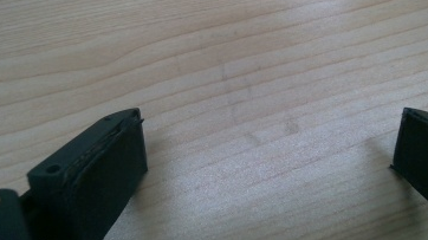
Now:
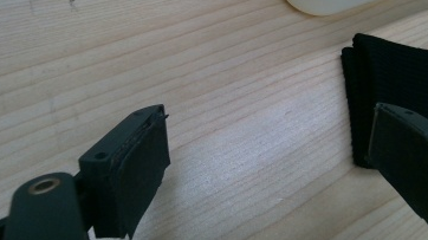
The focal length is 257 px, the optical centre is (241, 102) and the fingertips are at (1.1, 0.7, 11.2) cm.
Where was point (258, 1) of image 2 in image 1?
out of view
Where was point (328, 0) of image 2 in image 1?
out of view
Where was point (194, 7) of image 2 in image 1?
out of view
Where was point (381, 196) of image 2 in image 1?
out of view
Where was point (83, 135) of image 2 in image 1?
[258, 109]
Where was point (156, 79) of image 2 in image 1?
[331, 57]
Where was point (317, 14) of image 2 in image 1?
out of view
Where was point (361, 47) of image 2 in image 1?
out of view
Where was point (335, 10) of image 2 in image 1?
out of view
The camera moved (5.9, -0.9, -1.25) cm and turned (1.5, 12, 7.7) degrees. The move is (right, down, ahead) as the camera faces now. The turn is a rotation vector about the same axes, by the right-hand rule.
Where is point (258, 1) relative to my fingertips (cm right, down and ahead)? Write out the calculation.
Match in image 1: out of view, so can't triangulate
Depth ≈ 17.7 cm
Right of the camera = (x - centre x) · depth / focal length = (258 - 241) · 17.7 / 257 = 1.2 cm
Down from the camera = (y - centre y) · depth / focal length = (1 - 102) · 17.7 / 257 = -7.0 cm
Offset = (right, down, depth) - fingertips = (1.2, -7.0, 17.7) - (1.1, 0.7, 11.2) = (0.1, -7.7, 6.5) cm
Would closing now pinch that exact spot? no
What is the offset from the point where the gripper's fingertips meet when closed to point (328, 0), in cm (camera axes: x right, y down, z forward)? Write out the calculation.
Match in image 1: out of view, so can't triangulate
Depth ≈ 15.7 cm
Right of the camera = (x - centre x) · depth / focal length = (328 - 241) · 15.7 / 257 = 5.3 cm
Down from the camera = (y - centre y) · depth / focal length = (0 - 102) · 15.7 / 257 = -6.2 cm
Offset = (right, down, depth) - fingertips = (5.3, -6.2, 15.7) - (1.1, 0.7, 11.2) = (4.2, -6.9, 4.5) cm
Would closing now pinch that exact spot? no
